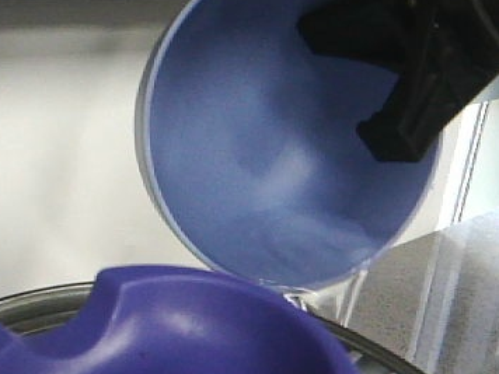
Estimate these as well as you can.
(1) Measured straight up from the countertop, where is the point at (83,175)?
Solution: 174 millimetres
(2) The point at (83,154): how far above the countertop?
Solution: 191 millimetres
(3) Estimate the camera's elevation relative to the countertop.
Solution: 350 millimetres
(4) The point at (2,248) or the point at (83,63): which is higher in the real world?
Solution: the point at (83,63)
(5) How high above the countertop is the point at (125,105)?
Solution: 223 millimetres
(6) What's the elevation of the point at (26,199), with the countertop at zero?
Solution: 164 millimetres
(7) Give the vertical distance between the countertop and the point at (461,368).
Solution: 0 millimetres
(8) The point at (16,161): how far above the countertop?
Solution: 194 millimetres
